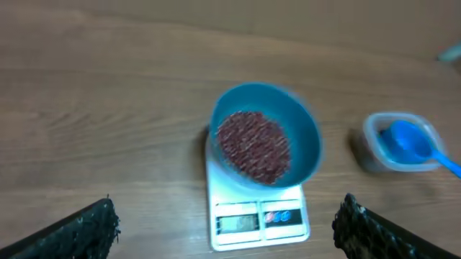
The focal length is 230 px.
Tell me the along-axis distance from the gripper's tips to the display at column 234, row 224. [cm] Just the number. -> 17.2
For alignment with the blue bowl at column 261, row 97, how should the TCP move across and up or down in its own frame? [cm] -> 5.0 to the right, 5.0 down
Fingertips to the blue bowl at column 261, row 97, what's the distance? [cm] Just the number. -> 31.1
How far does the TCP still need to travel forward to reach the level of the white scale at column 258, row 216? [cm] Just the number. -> 18.5
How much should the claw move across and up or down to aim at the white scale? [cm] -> 4.0 to the right, 19.8 down
